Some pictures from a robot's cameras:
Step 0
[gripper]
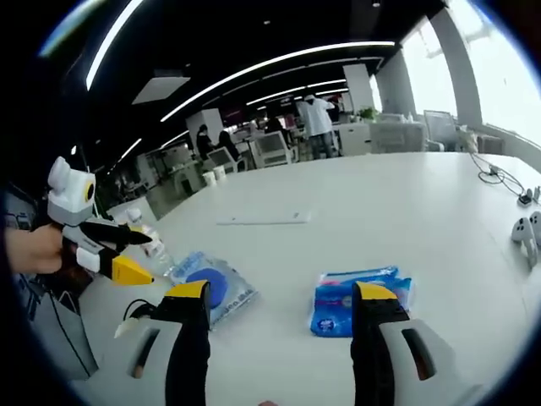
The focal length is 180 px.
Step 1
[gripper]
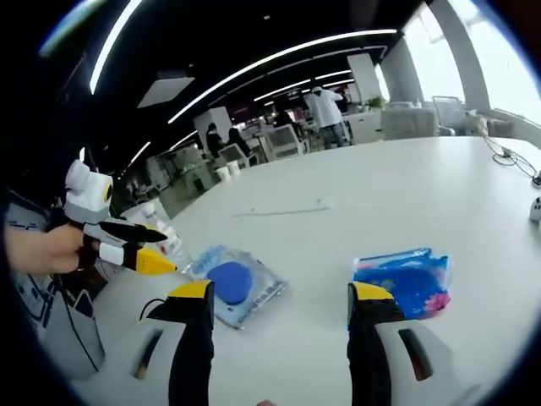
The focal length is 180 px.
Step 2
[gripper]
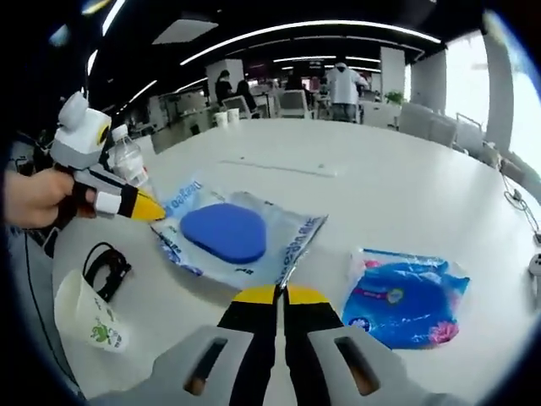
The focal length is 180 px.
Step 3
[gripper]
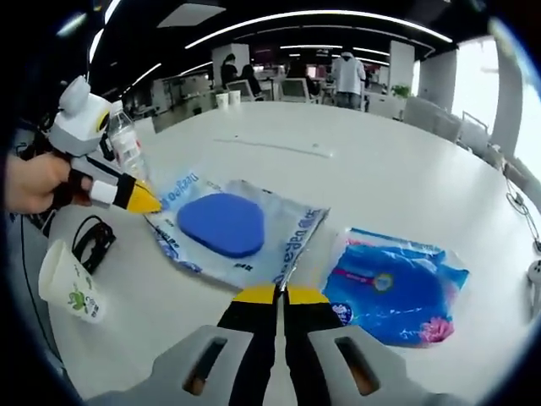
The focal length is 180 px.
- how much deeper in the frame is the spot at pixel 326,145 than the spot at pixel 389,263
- 0.8 ft
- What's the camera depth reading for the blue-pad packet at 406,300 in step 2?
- 0.4 ft
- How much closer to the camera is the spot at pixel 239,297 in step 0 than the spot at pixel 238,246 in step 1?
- 0.5 ft
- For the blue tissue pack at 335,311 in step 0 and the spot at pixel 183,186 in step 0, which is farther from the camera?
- The spot at pixel 183,186 in step 0
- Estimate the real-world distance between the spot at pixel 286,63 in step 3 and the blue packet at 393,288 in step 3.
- 12.2 ft
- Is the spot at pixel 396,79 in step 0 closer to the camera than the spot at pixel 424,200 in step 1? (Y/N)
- N
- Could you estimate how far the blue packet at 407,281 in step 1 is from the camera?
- 0.5 ft
